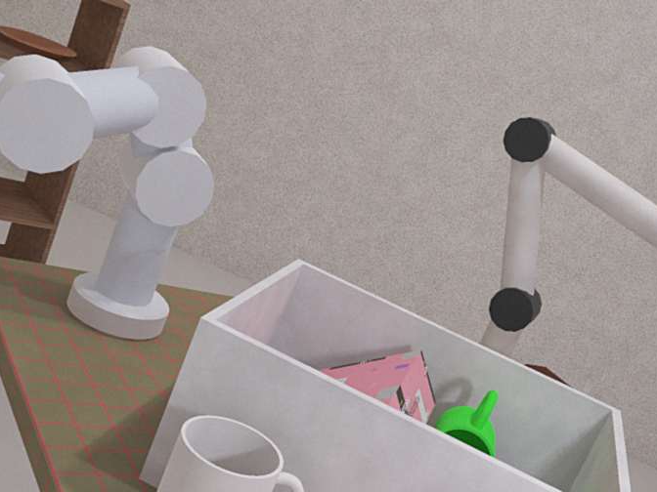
1. Check if the point at column 507, row 400 is closer to camera than the point at column 538, row 213. (Y/N)
Y
2. how far between the point at column 507, row 400 and the point at column 9, row 311
57.9 centimeters
3. What distance is the point at column 430, row 387 from the camera at?
103.8 centimeters
4. Which has more distance from the camera: the point at column 9, row 311 or the point at column 267, row 375?
the point at column 9, row 311
5. What distance is the point at column 18, row 409 from the camera at?
91.8 centimeters
